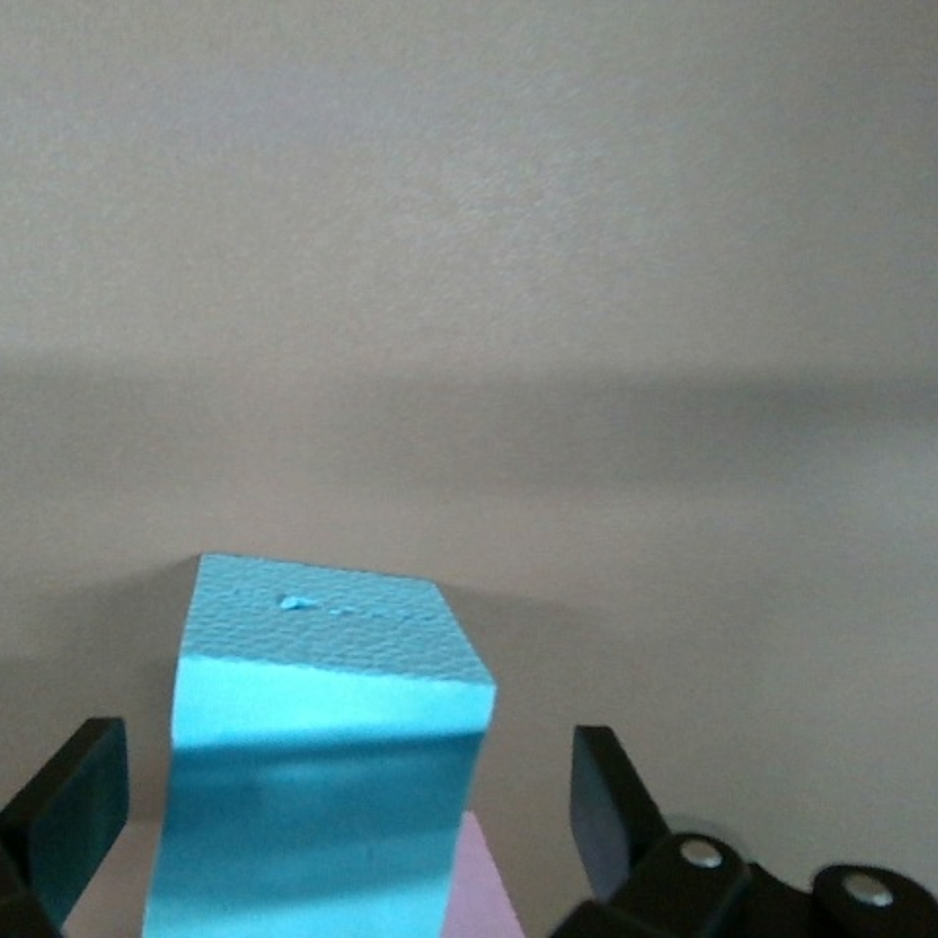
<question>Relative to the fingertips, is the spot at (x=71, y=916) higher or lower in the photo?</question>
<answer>lower</answer>
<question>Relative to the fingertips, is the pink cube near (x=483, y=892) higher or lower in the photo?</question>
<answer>lower</answer>
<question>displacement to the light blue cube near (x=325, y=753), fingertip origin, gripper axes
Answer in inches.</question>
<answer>left 0.1, then up 0.6, then back 1.0</answer>
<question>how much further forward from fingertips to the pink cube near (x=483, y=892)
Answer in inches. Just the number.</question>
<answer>0.6</answer>
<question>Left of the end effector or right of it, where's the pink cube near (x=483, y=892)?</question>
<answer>right</answer>
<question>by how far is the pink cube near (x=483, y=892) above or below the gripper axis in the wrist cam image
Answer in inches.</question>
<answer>down 1.6</answer>
